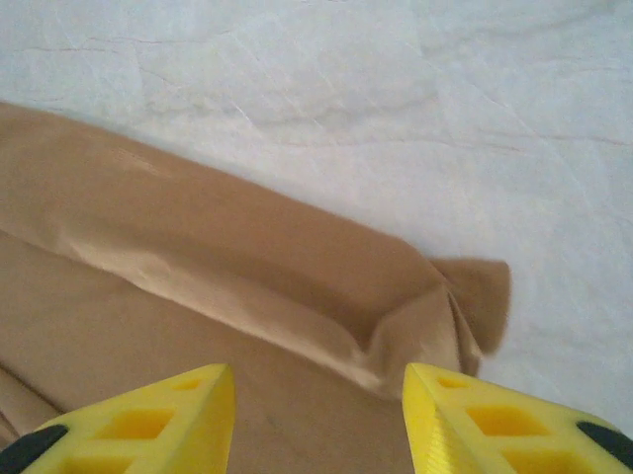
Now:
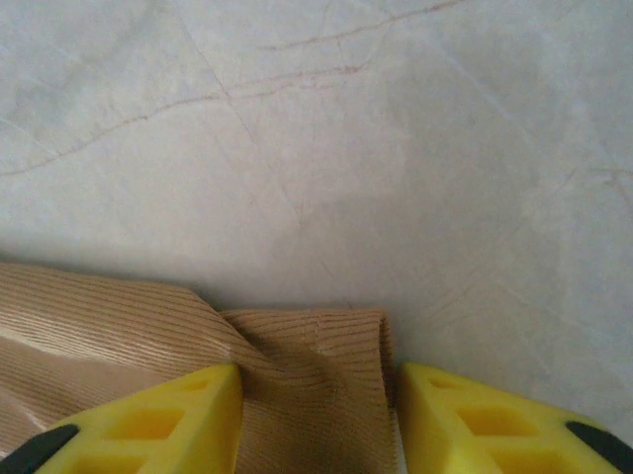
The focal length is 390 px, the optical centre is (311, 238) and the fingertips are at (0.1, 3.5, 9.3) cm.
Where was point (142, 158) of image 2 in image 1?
[391, 158]
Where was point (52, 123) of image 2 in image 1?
[343, 128]
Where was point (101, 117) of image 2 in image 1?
[376, 133]
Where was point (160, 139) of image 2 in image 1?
[407, 153]
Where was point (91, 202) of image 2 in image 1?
[347, 173]
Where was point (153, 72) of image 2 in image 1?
[416, 122]
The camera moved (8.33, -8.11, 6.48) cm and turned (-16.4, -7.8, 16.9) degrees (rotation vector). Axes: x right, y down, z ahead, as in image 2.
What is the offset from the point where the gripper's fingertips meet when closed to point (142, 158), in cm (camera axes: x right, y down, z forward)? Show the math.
Same point in image 1: (391, 158)
Lens distortion: small
With the camera's turn undone = (391, 158) rotated by (16.4, 7.8, -16.9) degrees = (412, -6)
Parallax in x = 412 - 142 = 270 px
Pixels from centre = 412 - 311 = 101 px
Depth = (focal length * move right - pixels from centre * move ahead) / parallax = (390 * 8.33 - 101 * 6.48) / 270 = (3248.7 - 654.48) / 270 = 2594.22 / 270 = 9.6 cm
Right of the camera = (x - centre x) * depth / focal length = (142 - 311) * 9.6 / 390 = -4.2 cm
Down from the camera = (y - centre y) * depth / focal length = (158 - 238) * 9.6 / 390 = -2.0 cm
From the fingertips = (right, down, depth) - fingertips = (-4.2, -2.0, 9.6) - (0.1, 3.5, 9.3) = (-4.3, -5.5, 0.3) cm
Between the fingers? no
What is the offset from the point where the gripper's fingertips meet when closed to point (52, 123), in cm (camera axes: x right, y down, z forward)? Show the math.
Same point in image 1: (343, 128)
Lens distortion: small
With the camera's turn undone = (343, 128) rotated by (16.4, 7.8, -16.9) degrees = (348, -23)
Parallax in x = 348 - 52 = 296 px
Pixels from centre = 348 - 311 = 37 px
Depth = (focal length * move right - pixels from centre * move ahead) / parallax = (390 * 8.33 - 37 * 6.48) / 296 = (3248.7 - 239.76) / 296 = 3008.94 / 296 = 10.2 cm
Right of the camera = (x - centre x) * depth / focal length = (52 - 311) * 10.2 / 390 = -6.8 cm
Down from the camera = (y - centre y) * depth / focal length = (123 - 238) * 10.2 / 390 = -3.0 cm
From the fingertips = (right, down, depth) - fingertips = (-6.8, -3.0, 10.2) - (0.1, 3.5, 9.3) = (-6.9, -6.5, 0.9) cm
Between the fingers? no
